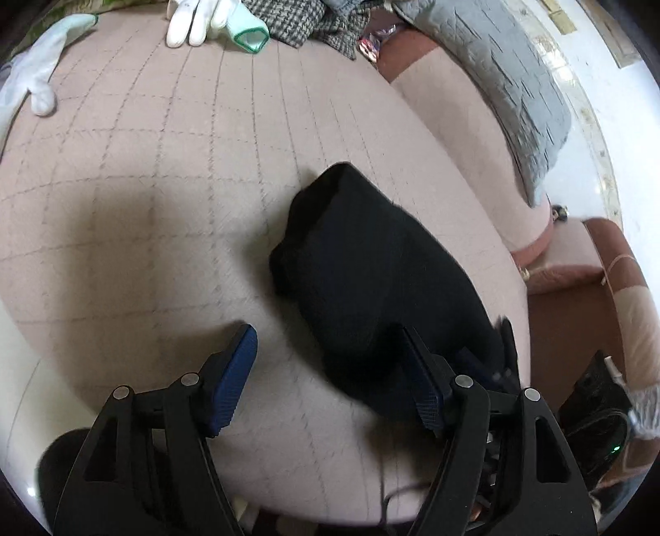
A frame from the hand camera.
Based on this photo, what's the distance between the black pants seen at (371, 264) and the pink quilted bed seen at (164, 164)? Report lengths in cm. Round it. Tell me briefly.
Somewhere around 13 cm.
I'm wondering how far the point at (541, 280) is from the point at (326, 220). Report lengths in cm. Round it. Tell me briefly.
Looks like 94 cm.
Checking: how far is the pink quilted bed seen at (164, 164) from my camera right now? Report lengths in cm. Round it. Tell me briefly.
Around 11 cm.
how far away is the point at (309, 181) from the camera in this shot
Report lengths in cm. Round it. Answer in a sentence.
Its depth is about 18 cm.
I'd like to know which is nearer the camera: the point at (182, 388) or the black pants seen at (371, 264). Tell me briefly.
Looks like the point at (182, 388).
